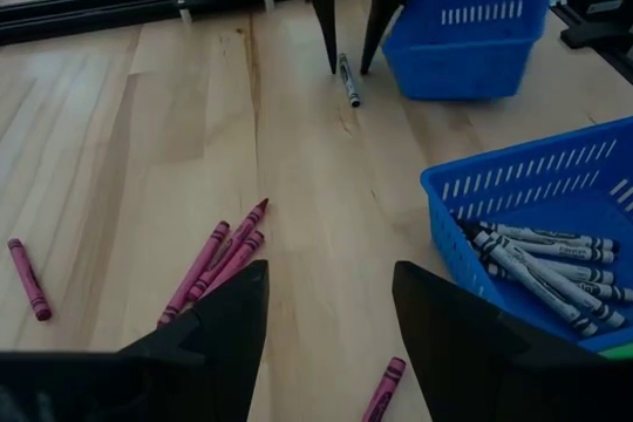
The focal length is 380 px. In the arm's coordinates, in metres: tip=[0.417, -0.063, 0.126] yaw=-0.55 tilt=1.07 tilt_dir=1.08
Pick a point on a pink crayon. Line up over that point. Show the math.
Pink crayon: pixel (218, 235)
Spot straight below the gripper: (344, 402)
Gap right in the picture ≈ -0.079 m
Gap up in the picture ≈ 0.108 m
Picture right, in the arm's axes = (cos(yaw), sin(yaw)) = (cos(-0.55), sin(-0.55)) = (0.853, -0.523)
Picture up, in the arm's axes = (-sin(yaw), cos(yaw)) = (0.523, 0.853)
Move = gap right × picture right + gap up × picture up = -0.079 × (0.853, -0.523) + 0.108 × (0.523, 0.853) = (-0.011, 0.133) m
Goal = tip + move = (0.417, -0.063) + (-0.011, 0.133) = (0.406, 0.070) m
Length of the move = √((-0.011)² + 0.133²) = 0.133 m
Already lined up (within 0.02 m)? 0.133 ≥ 0.02, so no
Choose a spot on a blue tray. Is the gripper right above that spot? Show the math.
Blue tray: pixel (580, 182)
Spot straight below the gripper: (344, 402)
Gap right in the picture ≈ 0.169 m
Gap up in the picture ≈ 0.125 m
Picture right, in the arm's axes = (cos(yaw), sin(yaw)) = (cos(-0.55), sin(-0.55)) = (0.853, -0.523)
Picture up, in the arm's axes = (-sin(yaw), cos(yaw)) = (0.523, 0.853)
Move = gap right × picture right + gap up × picture up = 0.169 × (0.853, -0.523) + 0.125 × (0.523, 0.853) = (0.210, 0.018) m
Goal = tip + move = (0.417, -0.063) + (0.210, 0.018) = (0.627, -0.045) m
Length of the move = √(0.210² + 0.018²) = 0.211 m
Lined up (within 0.02 m)? 0.211 ≥ 0.02, so no
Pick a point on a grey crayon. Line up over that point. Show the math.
Grey crayon: pixel (353, 97)
Spot straight below the gripper: (344, 402)
Gap right in the picture ≈ 0.029 m
Gap up in the picture ≈ 0.253 m
Picture right, in the arm's axes = (cos(yaw), sin(yaw)) = (cos(-0.55), sin(-0.55)) = (0.853, -0.523)
Picture up, in the arm's axes = (-sin(yaw), cos(yaw)) = (0.523, 0.853)
Move = gap right × picture right + gap up × picture up = 0.029 × (0.853, -0.523) + 0.253 × (0.523, 0.853) = (0.157, 0.201) m
Goal = tip + move = (0.417, -0.063) + (0.157, 0.201) = (0.574, 0.138) m
Length of the move = √(0.157² + 0.201²) = 0.255 m
Already lined up (within 0.02 m)? 0.255 ≥ 0.02, so no
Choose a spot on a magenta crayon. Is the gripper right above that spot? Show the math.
Magenta crayon: pixel (35, 297)
Spot straight below the gripper: (344, 402)
Gap right in the picture ≈ -0.201 m
Gap up in the picture ≈ 0.067 m
Picture right, in the arm's axes = (cos(yaw), sin(yaw)) = (cos(-0.55), sin(-0.55)) = (0.853, -0.523)
Picture up, in the arm's axes = (-sin(yaw), cos(yaw)) = (0.523, 0.853)
Move = gap right × picture right + gap up × picture up = -0.201 × (0.853, -0.523) + 0.067 × (0.523, 0.853) = (-0.136, 0.162) m
Goal = tip + move = (0.417, -0.063) + (-0.136, 0.162) = (0.281, 0.099) m
Length of the move = √((-0.136)² + 0.162²) = 0.212 m
Lined up (within 0.02 m)? 0.212 ≥ 0.02, so no
